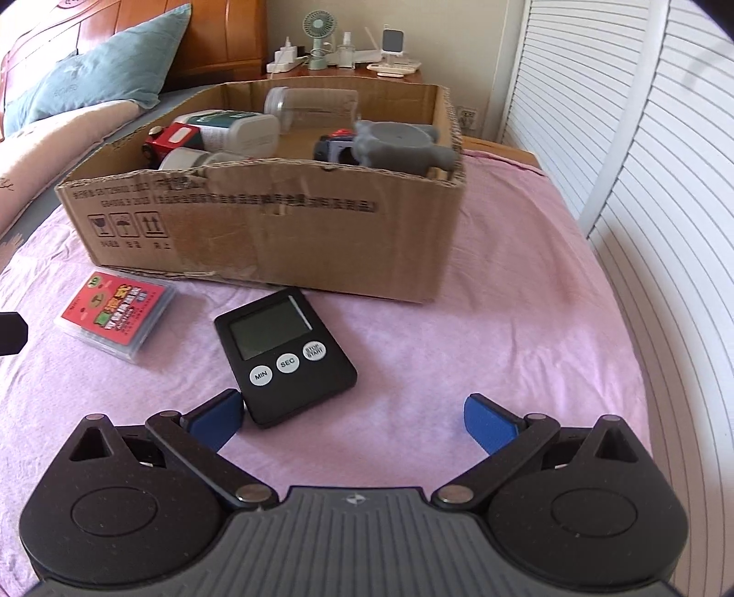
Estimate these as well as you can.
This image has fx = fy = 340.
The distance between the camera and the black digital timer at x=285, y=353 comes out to 15.9 cm.
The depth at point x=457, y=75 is 96.3 cm.
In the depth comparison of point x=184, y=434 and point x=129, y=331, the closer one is point x=184, y=434.
